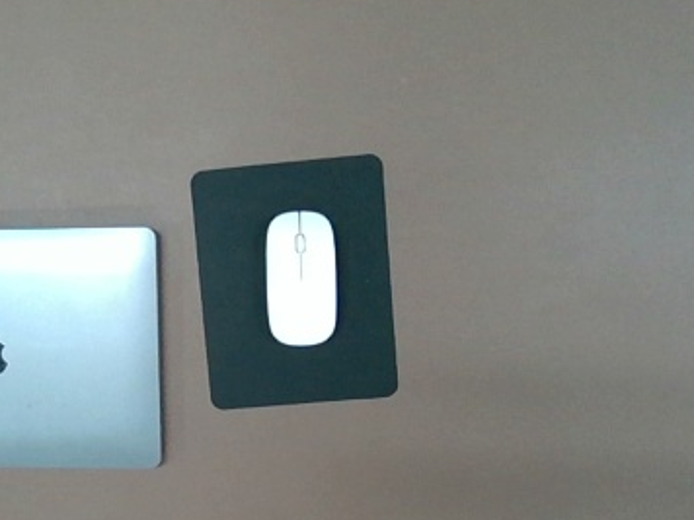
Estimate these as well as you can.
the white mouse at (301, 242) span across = 0.057 m
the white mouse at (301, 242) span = 0.114 m
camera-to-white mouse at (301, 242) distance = 0.634 m
